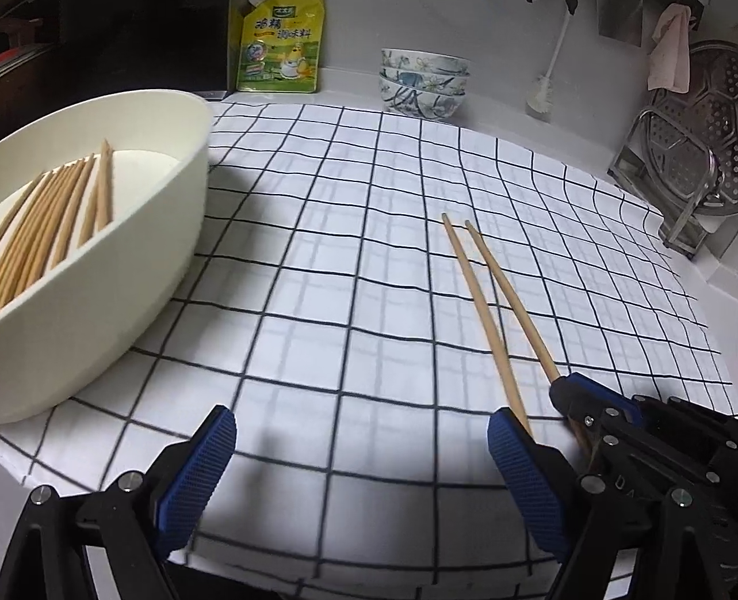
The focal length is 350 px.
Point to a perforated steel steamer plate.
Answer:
(731, 130)

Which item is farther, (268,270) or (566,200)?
(566,200)

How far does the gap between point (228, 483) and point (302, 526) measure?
0.034 metres

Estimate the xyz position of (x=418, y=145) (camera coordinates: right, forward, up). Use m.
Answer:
(0.055, 0.362, 0.171)

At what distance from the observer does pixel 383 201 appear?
11.00 inches

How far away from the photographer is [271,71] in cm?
43.8

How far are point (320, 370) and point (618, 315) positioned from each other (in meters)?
0.244

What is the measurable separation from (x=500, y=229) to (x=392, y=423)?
20.2cm

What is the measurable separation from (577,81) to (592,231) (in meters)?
0.319

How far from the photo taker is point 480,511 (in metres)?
0.130

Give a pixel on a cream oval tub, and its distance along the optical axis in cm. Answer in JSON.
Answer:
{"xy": [133, 286], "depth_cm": 12.6}

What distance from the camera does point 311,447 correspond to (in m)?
0.140

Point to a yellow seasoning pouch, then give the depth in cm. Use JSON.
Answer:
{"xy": [280, 44], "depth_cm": 42.0}

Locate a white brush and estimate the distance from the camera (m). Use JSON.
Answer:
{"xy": [542, 96], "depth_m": 0.446}

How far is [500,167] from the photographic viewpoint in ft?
1.213

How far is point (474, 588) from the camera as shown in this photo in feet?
0.344

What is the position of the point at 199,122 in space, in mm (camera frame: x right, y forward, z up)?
(-111, 192, 119)

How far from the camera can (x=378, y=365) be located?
175mm

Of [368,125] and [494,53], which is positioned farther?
[494,53]

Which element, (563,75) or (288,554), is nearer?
(288,554)

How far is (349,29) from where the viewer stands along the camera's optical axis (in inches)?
16.55
